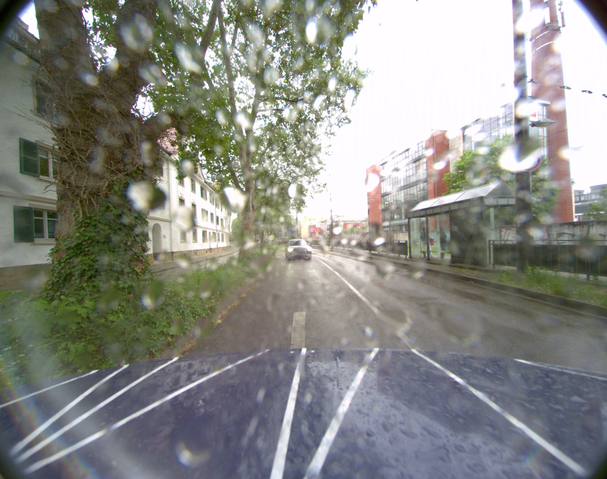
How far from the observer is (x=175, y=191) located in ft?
69.0

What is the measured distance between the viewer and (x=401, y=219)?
40251mm

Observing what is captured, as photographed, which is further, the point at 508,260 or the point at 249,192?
the point at 249,192

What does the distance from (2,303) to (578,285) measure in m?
16.5

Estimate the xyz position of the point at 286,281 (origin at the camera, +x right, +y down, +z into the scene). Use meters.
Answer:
(-0.70, 1.59, 8.51)

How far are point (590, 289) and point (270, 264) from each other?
1193cm

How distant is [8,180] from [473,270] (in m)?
18.7

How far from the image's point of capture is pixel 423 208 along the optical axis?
36.4 ft

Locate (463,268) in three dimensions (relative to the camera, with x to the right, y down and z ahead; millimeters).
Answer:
(6274, 1053, 8436)

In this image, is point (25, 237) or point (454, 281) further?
point (25, 237)

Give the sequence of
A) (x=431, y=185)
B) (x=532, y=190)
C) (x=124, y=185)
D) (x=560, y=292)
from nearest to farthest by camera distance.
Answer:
(x=124, y=185) < (x=560, y=292) < (x=532, y=190) < (x=431, y=185)

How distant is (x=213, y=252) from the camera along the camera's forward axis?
32.6 meters

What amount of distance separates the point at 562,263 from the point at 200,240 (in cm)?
2921

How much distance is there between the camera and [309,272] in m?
10.6

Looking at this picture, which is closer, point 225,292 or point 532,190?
point 225,292

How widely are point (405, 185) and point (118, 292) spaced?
142ft

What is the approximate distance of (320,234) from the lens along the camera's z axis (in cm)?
7796

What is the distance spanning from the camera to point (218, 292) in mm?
5221

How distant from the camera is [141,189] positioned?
11.7 feet

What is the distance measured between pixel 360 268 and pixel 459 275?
4408 millimetres

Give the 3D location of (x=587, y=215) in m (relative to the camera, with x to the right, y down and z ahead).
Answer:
(43.24, -3.94, 32.54)

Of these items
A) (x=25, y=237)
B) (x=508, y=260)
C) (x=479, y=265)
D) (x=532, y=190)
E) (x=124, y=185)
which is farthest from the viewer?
(x=532, y=190)

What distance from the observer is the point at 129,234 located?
328 cm
